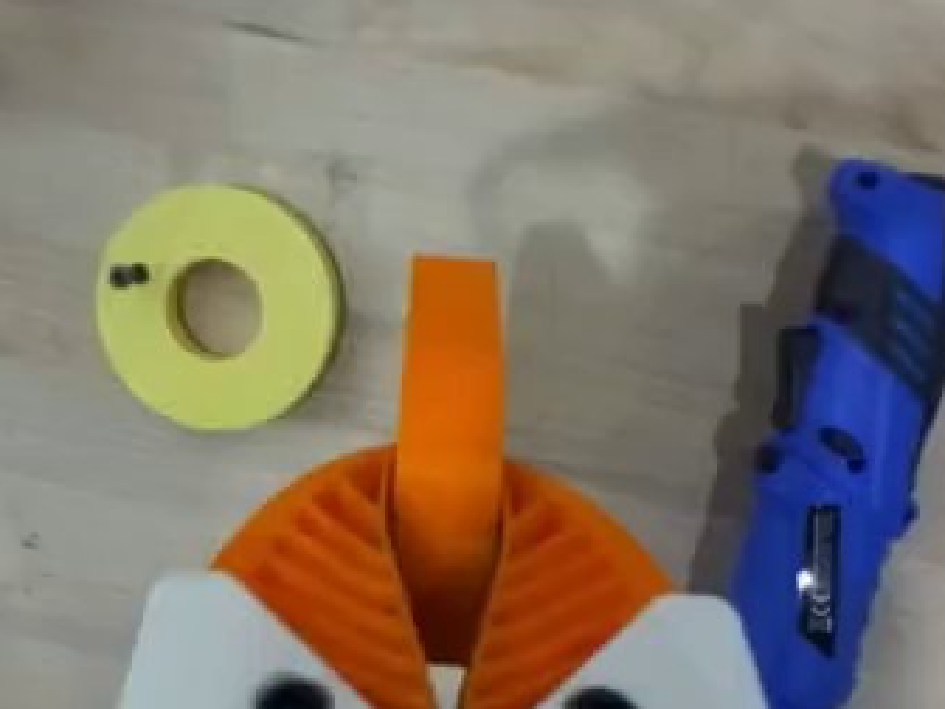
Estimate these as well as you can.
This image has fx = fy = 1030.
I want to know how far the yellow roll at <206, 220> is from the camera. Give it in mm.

373 millimeters

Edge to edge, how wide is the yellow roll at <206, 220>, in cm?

9.2 centimeters

